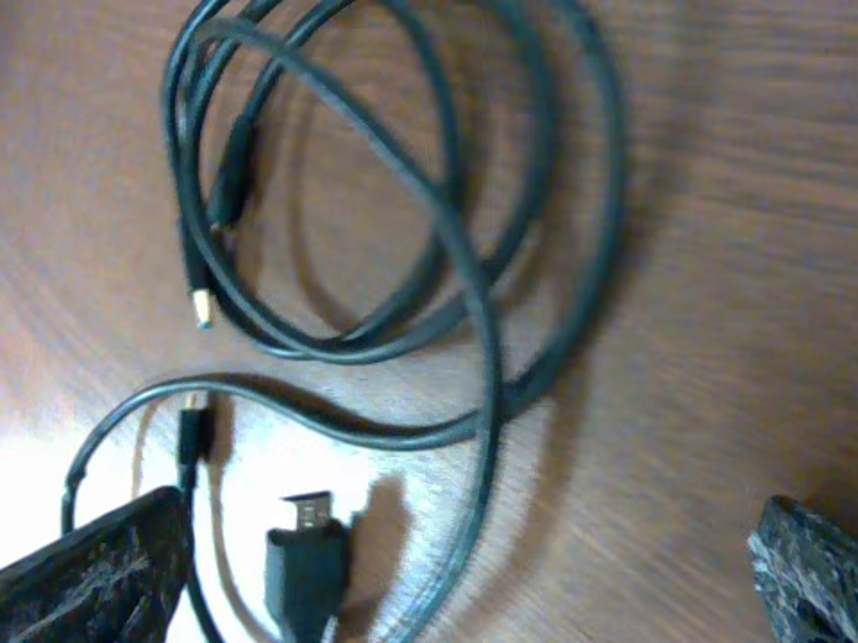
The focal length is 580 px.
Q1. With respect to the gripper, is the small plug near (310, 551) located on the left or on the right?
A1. left

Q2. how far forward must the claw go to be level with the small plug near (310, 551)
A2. around 4.2 cm

